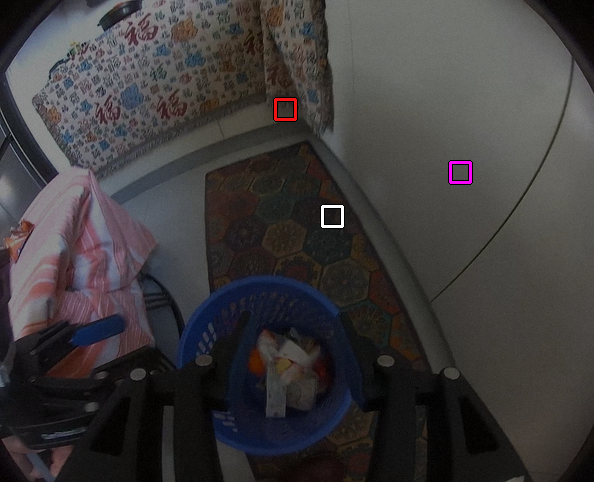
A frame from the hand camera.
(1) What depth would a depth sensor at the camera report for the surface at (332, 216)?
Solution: Approx. 670 millimetres.
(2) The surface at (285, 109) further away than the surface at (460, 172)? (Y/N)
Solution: Y.
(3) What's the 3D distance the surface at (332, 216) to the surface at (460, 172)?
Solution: Approx. 452 millimetres.
